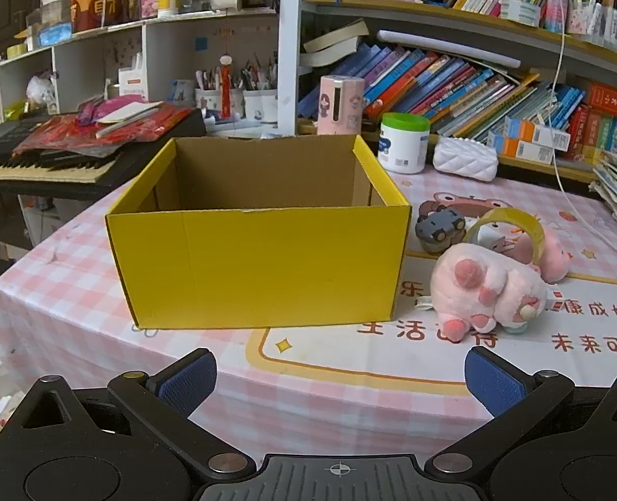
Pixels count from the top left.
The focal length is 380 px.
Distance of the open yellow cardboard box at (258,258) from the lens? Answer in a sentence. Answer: From where the picture was taken, the open yellow cardboard box at (258,258) is about 30.1 cm away.
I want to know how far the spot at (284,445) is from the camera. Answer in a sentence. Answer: Relative to the camera, the spot at (284,445) sits at a depth of 32.1 cm.
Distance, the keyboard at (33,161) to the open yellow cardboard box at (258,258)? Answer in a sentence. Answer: The distance separating the keyboard at (33,161) and the open yellow cardboard box at (258,258) is roughly 79.0 cm.
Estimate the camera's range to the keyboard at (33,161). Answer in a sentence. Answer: The keyboard at (33,161) sits 72.8 cm from the camera.
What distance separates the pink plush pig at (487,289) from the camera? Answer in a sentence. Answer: In this image, the depth of the pink plush pig at (487,289) is roughly 29.3 cm.
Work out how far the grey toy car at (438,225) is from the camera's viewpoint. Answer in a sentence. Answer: The grey toy car at (438,225) lies at roughly 43.4 cm from the camera.
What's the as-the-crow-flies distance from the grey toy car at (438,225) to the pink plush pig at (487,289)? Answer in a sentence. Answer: Between the grey toy car at (438,225) and the pink plush pig at (487,289), the distance is 15.3 cm.
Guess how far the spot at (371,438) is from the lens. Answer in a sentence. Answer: The camera is separated from the spot at (371,438) by 28.6 cm.
